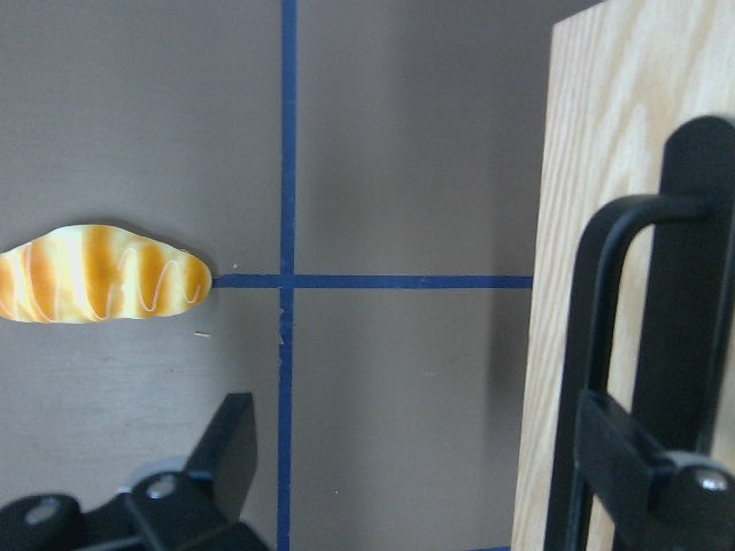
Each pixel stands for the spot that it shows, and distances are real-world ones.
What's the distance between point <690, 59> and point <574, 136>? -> 6.1 centimetres
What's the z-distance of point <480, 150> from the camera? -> 39.1 centimetres
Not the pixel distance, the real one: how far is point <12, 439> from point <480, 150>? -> 38.0 centimetres
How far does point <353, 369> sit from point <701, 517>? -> 32.2 centimetres
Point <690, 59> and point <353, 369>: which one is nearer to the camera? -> point <690, 59>
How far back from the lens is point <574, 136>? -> 22.1 centimetres
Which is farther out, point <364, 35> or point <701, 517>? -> point <364, 35>
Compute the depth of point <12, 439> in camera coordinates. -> 36.0 centimetres
